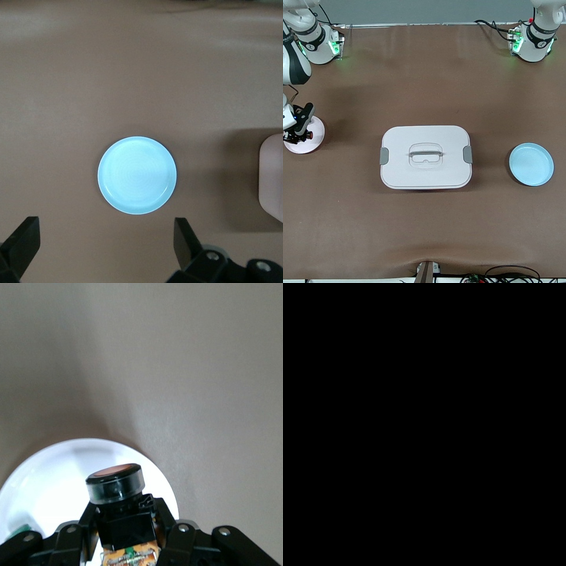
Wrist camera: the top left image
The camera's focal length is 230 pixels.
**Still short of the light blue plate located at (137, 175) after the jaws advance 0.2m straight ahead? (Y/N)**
Y

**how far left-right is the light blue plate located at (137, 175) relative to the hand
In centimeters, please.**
Something like 4.8cm right.

